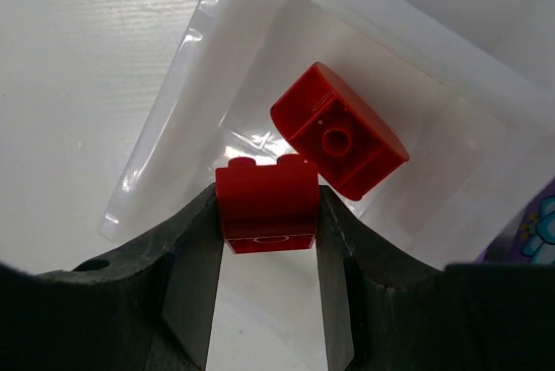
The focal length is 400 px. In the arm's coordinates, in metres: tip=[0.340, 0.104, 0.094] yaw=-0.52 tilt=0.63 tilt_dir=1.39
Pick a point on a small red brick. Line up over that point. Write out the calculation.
Small red brick: at (267, 195)
Where the gripper would land: (271, 193)
Offset right in the picture: about 0.004 m
Offset up in the picture: about 0.008 m
Picture right, in the arm's axes = (cos(yaw), sin(yaw)) = (cos(-0.52), sin(-0.52)) = (0.868, -0.497)
Picture up, in the arm's axes = (-sin(yaw), cos(yaw)) = (0.497, 0.868)
Move = offset right * picture right + offset up * picture up = 0.004 * (0.868, -0.497) + 0.008 * (0.497, 0.868) = (0.007, 0.005) m
New position = tip + move = (0.340, 0.104) + (0.007, 0.005) = (0.347, 0.109) m
Distance to move = sqrt(0.007^2 + 0.005^2) = 0.009 m
Lined up to begin with (within 0.02 m)? 0.009 < 0.02, so yes
